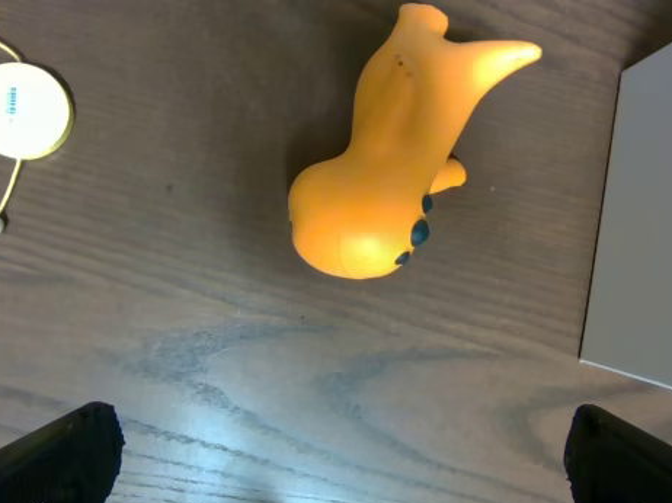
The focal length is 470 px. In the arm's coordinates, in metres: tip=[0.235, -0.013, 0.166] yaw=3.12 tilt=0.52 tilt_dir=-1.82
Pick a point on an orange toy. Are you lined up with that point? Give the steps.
Orange toy: at (360, 204)
Spot straight below the gripper: (294, 334)
Offset right in the image ~ 0.026 m
Offset up in the image ~ 0.065 m
Image right, in the arm's axes = (cos(yaw), sin(yaw)) = (cos(3.12), sin(3.12)) = (-1.000, 0.022)
Image up, in the arm's axes = (-sin(yaw), cos(yaw)) = (-0.022, -1.000)
Move = offset right * image right + offset up * image up = 0.026 * (-1.000, 0.022) + 0.065 * (-0.022, -1.000) = (-0.027, -0.064) m
New position = tip + move = (0.235, -0.013) + (-0.027, -0.064) = (0.208, -0.077) m
Distance to move = sqrt((-0.027)**2 + (-0.064)**2) = 0.069 m
Lined up (within 0.02 m)? 0.069 >= 0.02, so no
